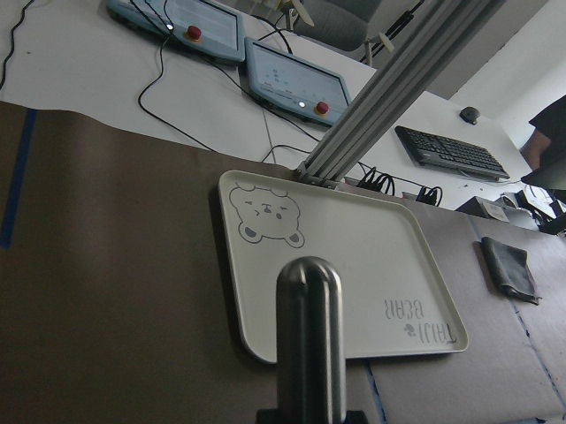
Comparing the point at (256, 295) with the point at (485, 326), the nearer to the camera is the point at (256, 295).
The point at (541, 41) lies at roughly 215.4 cm from the camera.
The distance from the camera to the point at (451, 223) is 82.7 cm.
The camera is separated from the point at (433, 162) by 114.8 cm.
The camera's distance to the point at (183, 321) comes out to 42.1 cm.
